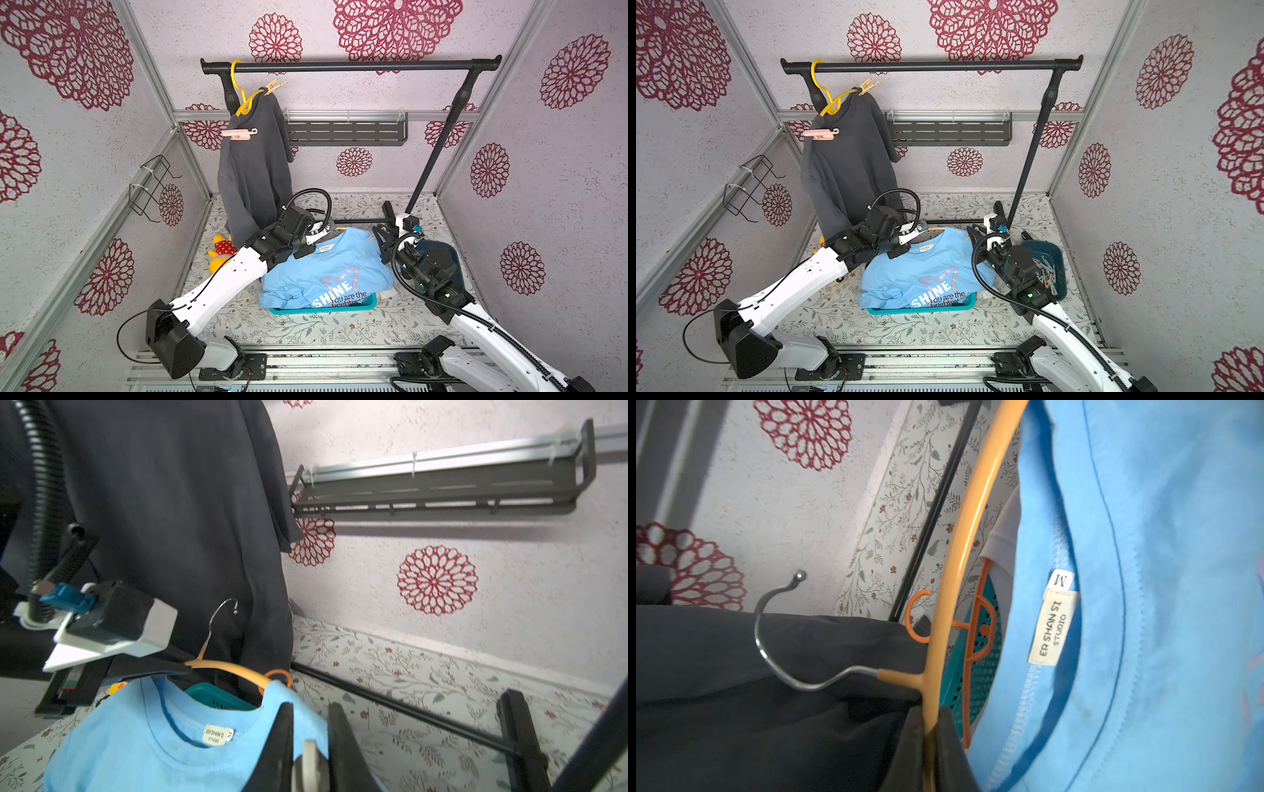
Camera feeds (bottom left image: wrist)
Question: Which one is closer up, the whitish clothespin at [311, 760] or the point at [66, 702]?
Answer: the whitish clothespin at [311, 760]

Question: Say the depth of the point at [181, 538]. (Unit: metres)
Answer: about 0.355 metres

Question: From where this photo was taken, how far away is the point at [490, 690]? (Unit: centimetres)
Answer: about 45.4 centimetres

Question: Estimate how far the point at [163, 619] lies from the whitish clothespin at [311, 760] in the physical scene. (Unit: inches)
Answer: about 5.6 inches

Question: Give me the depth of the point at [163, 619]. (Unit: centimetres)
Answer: about 15.5 centimetres

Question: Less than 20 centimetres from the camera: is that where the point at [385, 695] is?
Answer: no

